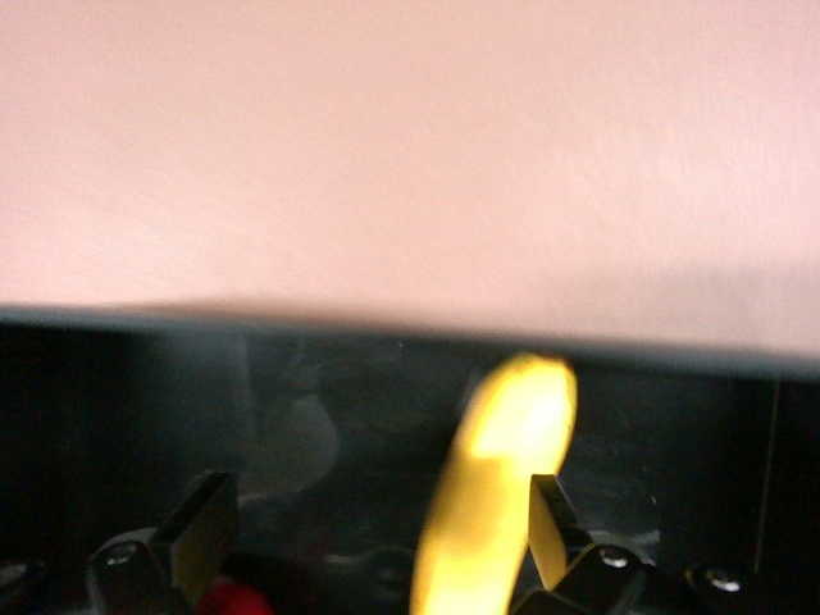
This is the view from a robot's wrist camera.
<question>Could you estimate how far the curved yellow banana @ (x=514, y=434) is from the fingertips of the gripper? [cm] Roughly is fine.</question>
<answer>5 centimeters</answer>
